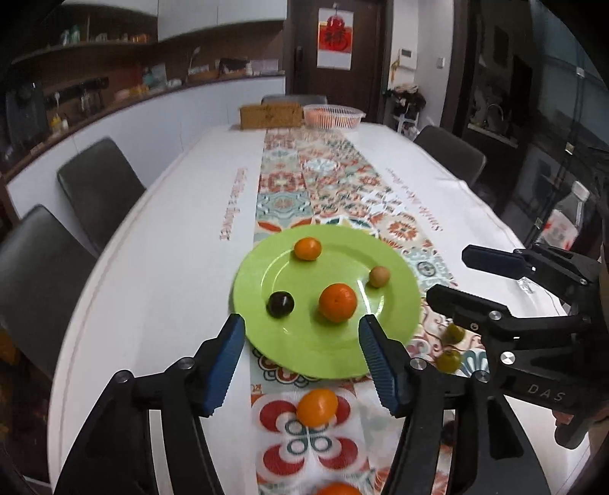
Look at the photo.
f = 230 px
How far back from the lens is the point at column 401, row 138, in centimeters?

It's roughly 85.0 cm from the lens.

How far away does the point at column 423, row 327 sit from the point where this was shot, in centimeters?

24.6 cm, roughly.

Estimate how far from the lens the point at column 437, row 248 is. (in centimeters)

Maybe 34.8 cm.

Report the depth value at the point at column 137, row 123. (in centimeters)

Depth: 92.1 cm.

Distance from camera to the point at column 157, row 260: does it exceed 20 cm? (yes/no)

yes

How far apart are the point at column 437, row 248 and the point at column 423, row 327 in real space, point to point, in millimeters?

Around 165 mm, point to point.

